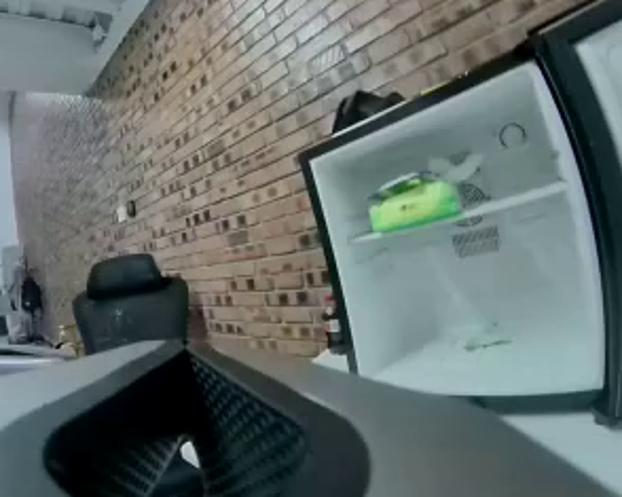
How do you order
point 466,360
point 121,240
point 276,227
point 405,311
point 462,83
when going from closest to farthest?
point 462,83 < point 466,360 < point 405,311 < point 276,227 < point 121,240

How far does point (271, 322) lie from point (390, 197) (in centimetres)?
77.9

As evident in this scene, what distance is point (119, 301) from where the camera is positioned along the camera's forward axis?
1232 millimetres

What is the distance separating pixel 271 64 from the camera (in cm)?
96.5

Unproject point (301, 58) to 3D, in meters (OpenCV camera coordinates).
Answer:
(0.003, -0.582, 0.904)

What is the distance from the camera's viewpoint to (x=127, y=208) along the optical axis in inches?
66.82

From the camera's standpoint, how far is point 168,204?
1441mm

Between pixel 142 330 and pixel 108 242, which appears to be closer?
pixel 142 330

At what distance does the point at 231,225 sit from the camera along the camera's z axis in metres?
1.223

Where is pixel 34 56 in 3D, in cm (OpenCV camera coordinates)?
(-176.3, -126.6, 131.8)

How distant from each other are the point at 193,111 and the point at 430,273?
43.26 inches

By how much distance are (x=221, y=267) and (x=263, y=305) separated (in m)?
0.253

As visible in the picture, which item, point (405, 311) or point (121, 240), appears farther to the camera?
point (121, 240)

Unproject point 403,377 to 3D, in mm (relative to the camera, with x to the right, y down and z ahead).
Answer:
(166, 224, 588)

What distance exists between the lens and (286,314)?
1.153 metres

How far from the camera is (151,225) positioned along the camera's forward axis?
1.568m

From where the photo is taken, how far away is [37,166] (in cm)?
312.9

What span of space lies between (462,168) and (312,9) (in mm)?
659

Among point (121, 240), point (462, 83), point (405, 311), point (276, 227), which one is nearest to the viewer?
point (462, 83)

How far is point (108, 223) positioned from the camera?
1884 millimetres

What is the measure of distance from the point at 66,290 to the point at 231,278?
2792 millimetres

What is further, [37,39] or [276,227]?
[37,39]

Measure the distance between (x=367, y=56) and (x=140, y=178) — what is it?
1343 mm
